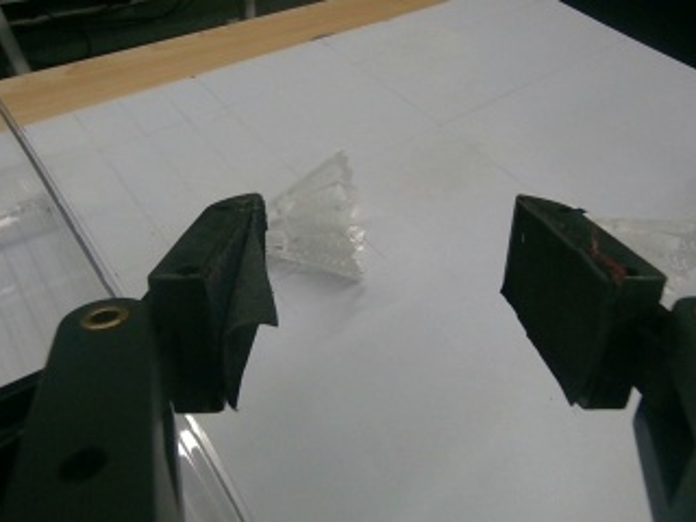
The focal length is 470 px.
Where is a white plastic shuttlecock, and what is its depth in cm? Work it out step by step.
Pixel: (316, 233)
Edges: (316, 168), (316, 268)
Size in pixels = 268 - 168 = 100 px
True size ≈ 4.8 cm
Distance from the camera = focal length × true size / size in pixels = 470 × 4.8 / 100 = 22.6 cm
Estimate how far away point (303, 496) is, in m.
0.183
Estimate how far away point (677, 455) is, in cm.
6.6
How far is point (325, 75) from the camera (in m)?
0.386
